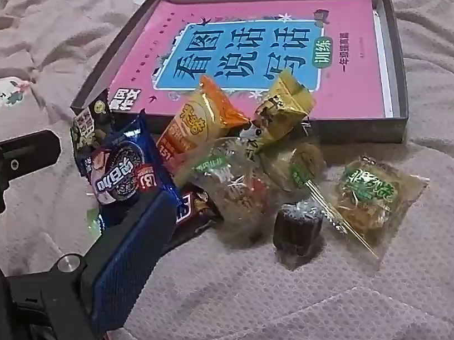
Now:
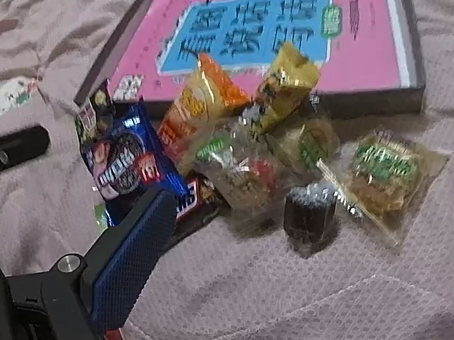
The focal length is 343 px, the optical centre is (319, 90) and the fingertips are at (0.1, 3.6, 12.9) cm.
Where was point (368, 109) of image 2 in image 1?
[354, 136]
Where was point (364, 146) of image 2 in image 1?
[349, 170]
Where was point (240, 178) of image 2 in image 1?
[236, 193]
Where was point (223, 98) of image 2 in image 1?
[223, 118]
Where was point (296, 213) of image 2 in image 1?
[286, 227]
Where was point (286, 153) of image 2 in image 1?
[278, 172]
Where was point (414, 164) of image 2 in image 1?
[395, 188]
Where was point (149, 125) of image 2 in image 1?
[149, 137]
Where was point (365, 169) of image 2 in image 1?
[350, 190]
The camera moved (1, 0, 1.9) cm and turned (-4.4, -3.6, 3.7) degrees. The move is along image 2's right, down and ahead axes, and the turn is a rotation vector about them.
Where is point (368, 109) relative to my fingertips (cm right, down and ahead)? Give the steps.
In image 1: (354, 136)
Lens distortion: small
Without the rotation = (354, 136) rotated by (4.4, 3.6, -3.7) degrees = (378, 107)
Disparity in x = 378 - 368 = 10 px
Pixels from centre = 378 - 319 = 59 px
Depth = (focal length * move right - pixels from centre * move ahead) / disparity = (343 * 1 - 59 * 1.9) / 10 = (343 - 112.1) / 10 = 230.9 / 10 = 23.1 cm
Right of the camera = (x - centre x) * depth / focal length = (368 - 319) * 23.1 / 343 = 3.3 cm
Down from the camera = (y - centre y) * depth / focal length = (109 - 90) * 23.1 / 343 = 1.3 cm
From the fingertips = (right, down, depth) - fingertips = (3.3, 1.3, 23.1) - (0.1, 3.6, 12.9) = (3.2, -2.3, 10.2) cm
Would closing now pinch that exact spot? no
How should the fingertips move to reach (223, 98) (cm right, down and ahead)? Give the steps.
In image 1: (223, 118)
Lens distortion: small
Without the rotation = (223, 118) rotated by (4.4, 3.6, -3.7) degrees = (247, 97)
Disparity in x = 247 - 223 = 24 px
Pixels from centre = 247 - 319 = -72 px
Depth = (focal length * move right - pixels from centre * move ahead) / disparity = (343 * 1 - (-72) * 1.9) / 24 = (343 - (-136.8)) / 24 = 479.8 / 24 = 20.0 cm
Right of the camera = (x - centre x) * depth / focal length = (223 - 319) * 20.0 / 343 = -5.6 cm
Down from the camera = (y - centre y) * depth / focal length = (98 - 90) * 20.0 / 343 = 0.5 cm
From the fingertips = (right, down, depth) - fingertips = (-5.6, 0.5, 20.0) - (0.1, 3.6, 12.9) = (-5.7, -3.1, 7.1) cm
Would closing now pinch that exact spot? no
